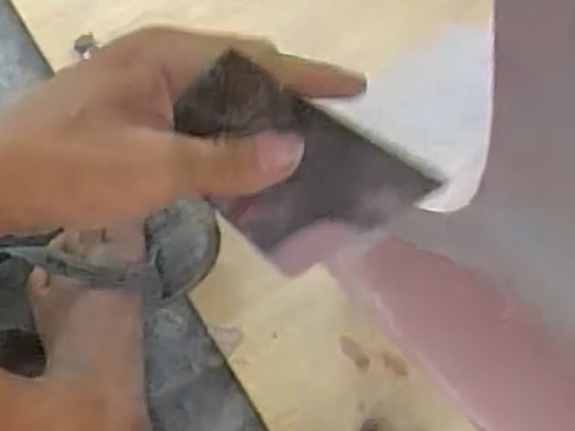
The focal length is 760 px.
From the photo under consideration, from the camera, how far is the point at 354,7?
0.677 meters

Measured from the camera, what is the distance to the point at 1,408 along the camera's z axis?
448 mm

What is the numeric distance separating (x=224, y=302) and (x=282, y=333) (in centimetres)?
4.8

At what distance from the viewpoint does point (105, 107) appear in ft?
0.892

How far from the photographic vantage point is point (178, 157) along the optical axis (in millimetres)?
273

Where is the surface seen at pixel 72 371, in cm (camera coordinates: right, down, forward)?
(-14.3, 10.4, 50.2)

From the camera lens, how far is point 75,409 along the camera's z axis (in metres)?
0.477

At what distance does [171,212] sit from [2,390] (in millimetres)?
165

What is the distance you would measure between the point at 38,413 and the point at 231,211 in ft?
0.680

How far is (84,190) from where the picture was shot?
0.272 m

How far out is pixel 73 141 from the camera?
266 mm

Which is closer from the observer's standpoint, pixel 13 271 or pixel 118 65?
pixel 118 65

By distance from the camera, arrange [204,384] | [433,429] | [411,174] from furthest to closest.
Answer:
[204,384] → [433,429] → [411,174]

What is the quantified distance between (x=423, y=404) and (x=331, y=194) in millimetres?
255

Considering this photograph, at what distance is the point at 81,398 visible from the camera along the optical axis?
0.484 metres

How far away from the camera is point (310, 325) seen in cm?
54.2

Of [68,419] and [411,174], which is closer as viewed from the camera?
[411,174]

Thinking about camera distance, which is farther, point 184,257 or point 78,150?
point 184,257

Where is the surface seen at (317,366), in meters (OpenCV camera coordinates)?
(0.021, 0.107, 0.539)

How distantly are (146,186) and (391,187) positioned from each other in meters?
0.099

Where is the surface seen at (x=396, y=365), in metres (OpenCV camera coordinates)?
(0.076, 0.105, 0.533)

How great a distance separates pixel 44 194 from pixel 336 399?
0.320m

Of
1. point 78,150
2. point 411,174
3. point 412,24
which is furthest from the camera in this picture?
point 412,24
